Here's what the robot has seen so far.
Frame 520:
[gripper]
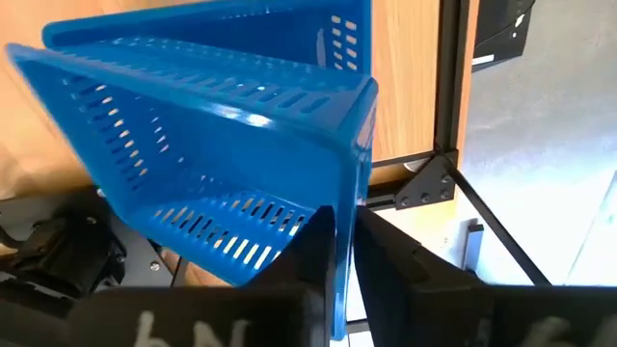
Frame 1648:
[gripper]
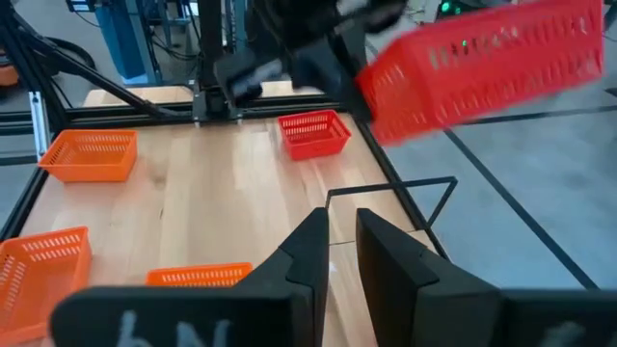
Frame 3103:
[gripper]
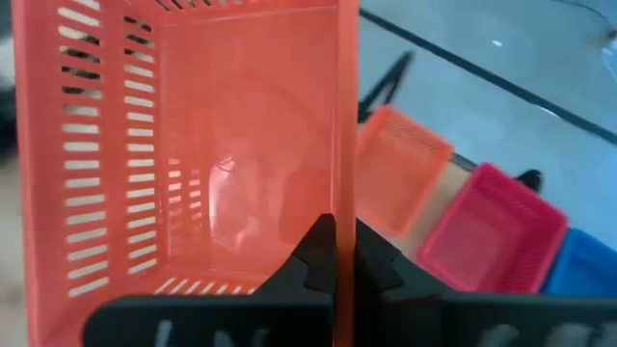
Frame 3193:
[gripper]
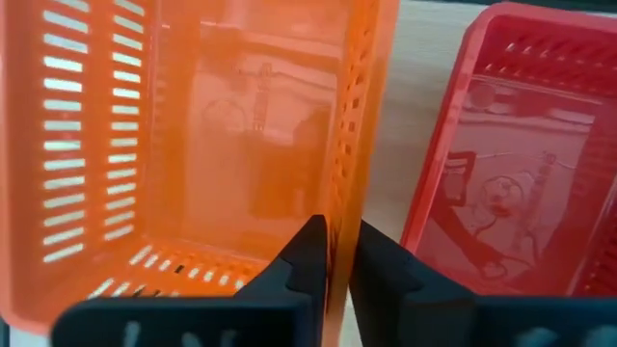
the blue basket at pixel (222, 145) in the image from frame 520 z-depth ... 17.3 cm
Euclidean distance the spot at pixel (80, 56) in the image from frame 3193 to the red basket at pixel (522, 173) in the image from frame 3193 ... 25.2 cm
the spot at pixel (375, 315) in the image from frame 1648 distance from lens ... 8.3 cm
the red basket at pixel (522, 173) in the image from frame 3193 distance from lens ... 18.7 cm
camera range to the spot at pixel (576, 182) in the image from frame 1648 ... 194.9 cm
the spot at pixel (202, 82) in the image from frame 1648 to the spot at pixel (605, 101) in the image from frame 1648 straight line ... 352.2 cm
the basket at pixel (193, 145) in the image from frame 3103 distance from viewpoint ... 18.1 cm
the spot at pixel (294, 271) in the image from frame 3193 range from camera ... 6.3 cm
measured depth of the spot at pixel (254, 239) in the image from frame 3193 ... 20.0 cm
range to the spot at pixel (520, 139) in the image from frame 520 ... 127.6 cm
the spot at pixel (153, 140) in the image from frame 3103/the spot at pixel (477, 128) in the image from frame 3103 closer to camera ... the spot at pixel (153, 140) in the image from frame 3103
